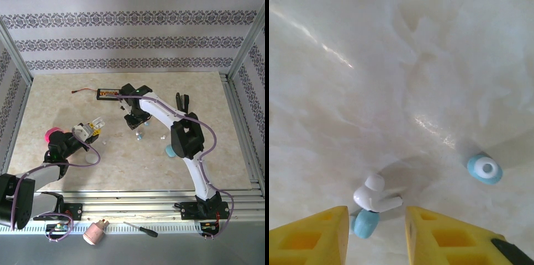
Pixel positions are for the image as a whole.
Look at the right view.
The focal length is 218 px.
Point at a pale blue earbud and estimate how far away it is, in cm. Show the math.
Position in the image: (364, 222)
Edge pixels: (360, 237), (366, 210)
Size in the image = √((366 − 360)² + (237 − 210)²) = 28 px
Real size ≈ 1.8 cm
Depth = focal length × real size / size in the image = 218 × 1.8 / 28 = 14.0 cm
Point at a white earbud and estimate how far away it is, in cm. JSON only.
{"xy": [374, 196], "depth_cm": 14.0}
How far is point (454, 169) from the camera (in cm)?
14.2
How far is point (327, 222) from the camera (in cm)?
7.5
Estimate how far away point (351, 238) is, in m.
0.161
